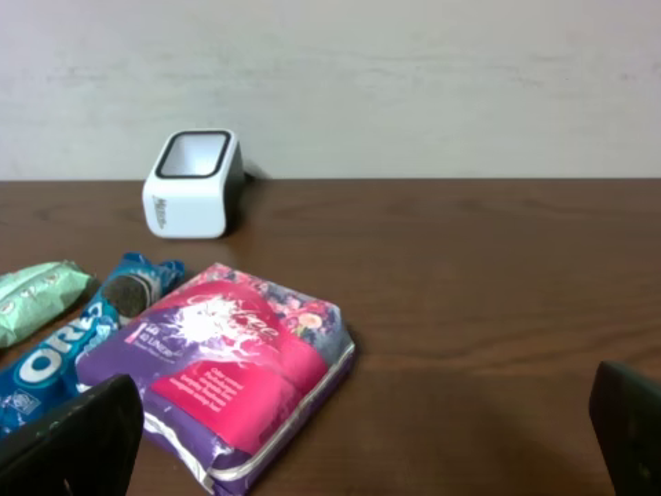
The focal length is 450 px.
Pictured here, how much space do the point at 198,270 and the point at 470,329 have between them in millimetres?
258

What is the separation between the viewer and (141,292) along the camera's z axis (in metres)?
0.370

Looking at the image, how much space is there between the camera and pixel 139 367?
262mm

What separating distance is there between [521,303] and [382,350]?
129mm

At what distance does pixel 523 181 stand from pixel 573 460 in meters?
0.405

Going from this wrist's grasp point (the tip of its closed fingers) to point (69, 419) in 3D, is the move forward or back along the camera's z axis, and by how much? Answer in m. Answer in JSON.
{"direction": "back", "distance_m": 0.019}

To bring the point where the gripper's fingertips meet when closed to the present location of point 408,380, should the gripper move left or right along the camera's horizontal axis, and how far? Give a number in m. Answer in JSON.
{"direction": "right", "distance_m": 0.048}

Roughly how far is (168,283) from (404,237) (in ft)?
0.767

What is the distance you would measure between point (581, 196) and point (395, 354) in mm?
357

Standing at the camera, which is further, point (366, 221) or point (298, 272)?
point (366, 221)

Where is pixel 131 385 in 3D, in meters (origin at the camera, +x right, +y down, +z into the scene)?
(-0.041, 0.029, 0.095)

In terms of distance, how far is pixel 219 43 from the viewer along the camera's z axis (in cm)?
53.9

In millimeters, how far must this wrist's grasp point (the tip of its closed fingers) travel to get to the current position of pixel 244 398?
157

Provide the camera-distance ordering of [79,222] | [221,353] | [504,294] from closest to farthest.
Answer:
[221,353], [504,294], [79,222]

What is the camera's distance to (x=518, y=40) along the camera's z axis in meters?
0.496

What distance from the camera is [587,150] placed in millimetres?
553

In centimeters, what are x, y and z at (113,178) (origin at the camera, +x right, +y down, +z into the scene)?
(-30.8, -9.9, 65.4)

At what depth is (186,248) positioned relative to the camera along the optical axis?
47.8 cm

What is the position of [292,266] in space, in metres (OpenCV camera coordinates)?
(-0.036, 0.018, 0.437)

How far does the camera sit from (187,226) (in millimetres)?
481

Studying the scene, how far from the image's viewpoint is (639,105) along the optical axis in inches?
20.34

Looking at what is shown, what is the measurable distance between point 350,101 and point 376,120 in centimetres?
4.1

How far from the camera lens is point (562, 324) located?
1.116 feet

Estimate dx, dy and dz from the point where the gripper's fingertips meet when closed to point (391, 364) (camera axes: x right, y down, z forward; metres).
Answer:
(0.039, 0.049, 0.225)

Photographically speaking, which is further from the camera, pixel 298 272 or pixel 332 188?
pixel 332 188

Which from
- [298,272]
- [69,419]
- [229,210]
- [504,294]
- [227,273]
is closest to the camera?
[69,419]

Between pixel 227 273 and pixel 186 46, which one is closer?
pixel 227 273
